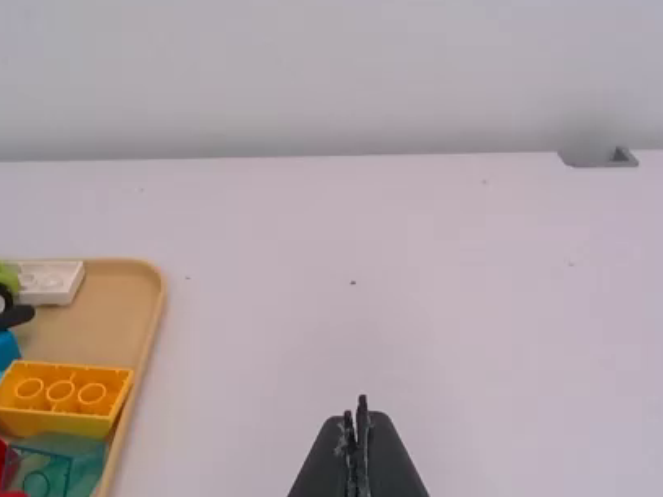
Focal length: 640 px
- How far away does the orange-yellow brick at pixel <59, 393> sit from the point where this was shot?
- 314 mm
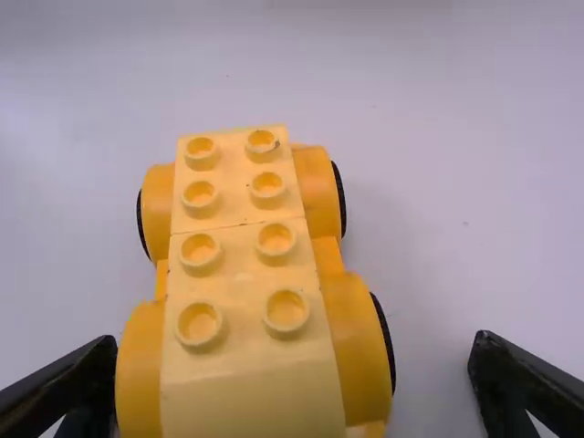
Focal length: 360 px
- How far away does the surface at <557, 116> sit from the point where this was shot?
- 160 mm
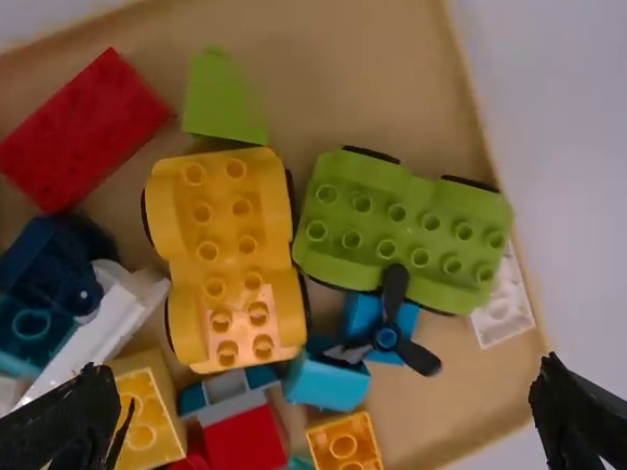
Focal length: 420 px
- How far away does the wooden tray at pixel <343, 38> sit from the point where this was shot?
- 191 mm
